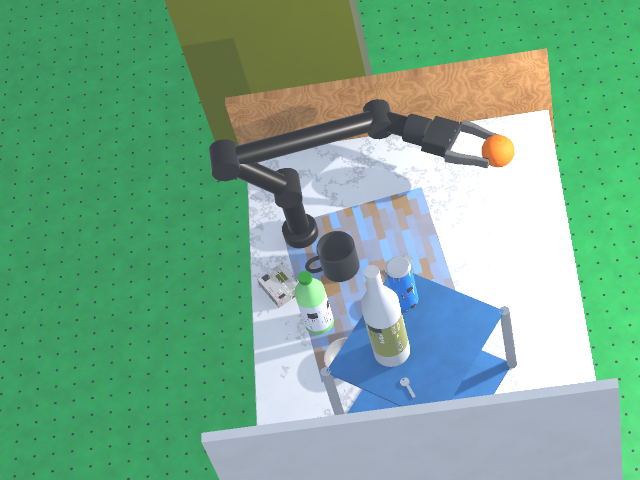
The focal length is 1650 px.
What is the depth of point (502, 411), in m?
3.005
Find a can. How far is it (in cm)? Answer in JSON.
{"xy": [402, 282], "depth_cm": 337.8}
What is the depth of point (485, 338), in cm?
339.9
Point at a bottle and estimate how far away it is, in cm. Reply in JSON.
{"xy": [313, 304], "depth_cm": 363.4}
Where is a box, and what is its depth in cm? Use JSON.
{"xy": [279, 284], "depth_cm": 379.7}
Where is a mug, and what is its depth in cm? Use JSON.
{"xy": [336, 257], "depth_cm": 384.4}
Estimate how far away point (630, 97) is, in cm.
493.6
